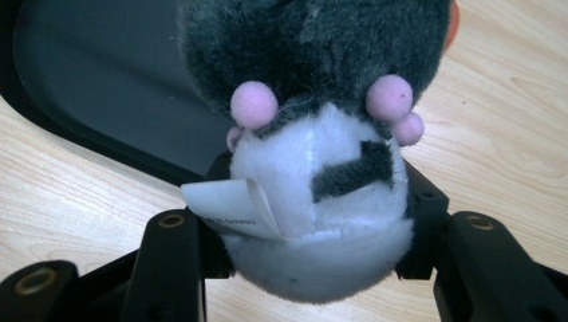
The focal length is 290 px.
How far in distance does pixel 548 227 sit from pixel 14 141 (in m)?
0.463

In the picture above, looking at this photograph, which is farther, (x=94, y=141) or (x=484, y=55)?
(x=484, y=55)

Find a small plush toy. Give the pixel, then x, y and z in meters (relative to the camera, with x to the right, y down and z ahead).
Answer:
(315, 167), at (0.006, 0.001, 0.057)

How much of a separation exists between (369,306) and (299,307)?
61 mm

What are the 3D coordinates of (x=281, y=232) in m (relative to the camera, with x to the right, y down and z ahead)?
(0.000, 0.015, 0.060)

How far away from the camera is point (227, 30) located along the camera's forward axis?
60mm

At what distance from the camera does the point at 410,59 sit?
0.202 feet

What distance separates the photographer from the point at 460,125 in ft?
0.853

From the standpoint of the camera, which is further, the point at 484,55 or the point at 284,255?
the point at 484,55

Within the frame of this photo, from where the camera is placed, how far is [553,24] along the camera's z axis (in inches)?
10.63

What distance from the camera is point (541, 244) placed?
0.871 ft

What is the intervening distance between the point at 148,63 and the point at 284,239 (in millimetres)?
225

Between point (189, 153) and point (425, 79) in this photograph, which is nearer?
point (425, 79)

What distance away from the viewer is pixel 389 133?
0.063 m

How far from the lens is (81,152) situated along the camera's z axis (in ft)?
0.756

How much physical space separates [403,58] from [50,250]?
282mm

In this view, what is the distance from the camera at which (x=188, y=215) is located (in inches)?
3.01

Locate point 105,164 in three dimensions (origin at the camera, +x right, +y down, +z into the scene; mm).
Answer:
(-143, 3, 232)
